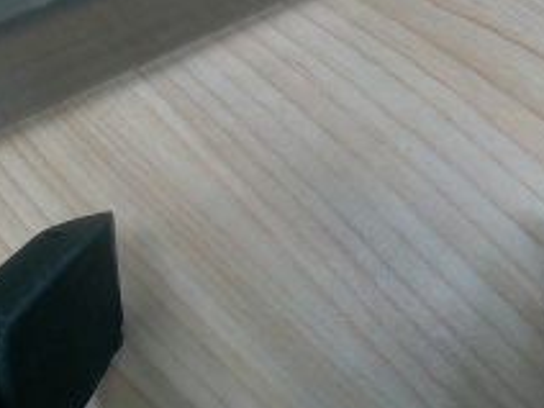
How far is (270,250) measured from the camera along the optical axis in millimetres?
109

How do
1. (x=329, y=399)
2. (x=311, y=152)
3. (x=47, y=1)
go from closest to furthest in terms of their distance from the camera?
1. (x=329, y=399)
2. (x=311, y=152)
3. (x=47, y=1)

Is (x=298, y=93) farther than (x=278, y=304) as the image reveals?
Yes

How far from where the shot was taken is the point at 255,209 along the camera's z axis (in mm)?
113

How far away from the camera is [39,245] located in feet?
0.26

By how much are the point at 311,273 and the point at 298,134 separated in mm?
32

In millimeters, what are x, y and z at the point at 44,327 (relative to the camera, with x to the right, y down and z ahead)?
(-28, 15, 68)

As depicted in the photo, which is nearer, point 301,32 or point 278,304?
point 278,304

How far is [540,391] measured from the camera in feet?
0.31

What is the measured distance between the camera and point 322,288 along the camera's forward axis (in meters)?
0.10

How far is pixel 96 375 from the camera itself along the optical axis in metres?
0.09

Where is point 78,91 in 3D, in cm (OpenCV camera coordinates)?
(-4.4, -2.6, 12.9)

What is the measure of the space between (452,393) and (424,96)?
0.216 feet

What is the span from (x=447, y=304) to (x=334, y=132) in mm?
44

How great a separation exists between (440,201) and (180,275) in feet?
0.18

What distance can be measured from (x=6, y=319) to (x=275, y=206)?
0.203ft

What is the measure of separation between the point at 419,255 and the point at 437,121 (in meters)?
0.03

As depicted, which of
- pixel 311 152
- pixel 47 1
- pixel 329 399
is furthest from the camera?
pixel 47 1

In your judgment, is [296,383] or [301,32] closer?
[296,383]

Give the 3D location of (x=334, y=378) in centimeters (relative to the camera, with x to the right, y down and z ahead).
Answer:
(1.1, 3.1, 9.6)

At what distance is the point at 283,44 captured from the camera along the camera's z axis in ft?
0.44

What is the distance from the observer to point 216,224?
11.2 cm

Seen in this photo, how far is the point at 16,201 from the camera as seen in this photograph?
0.12 m
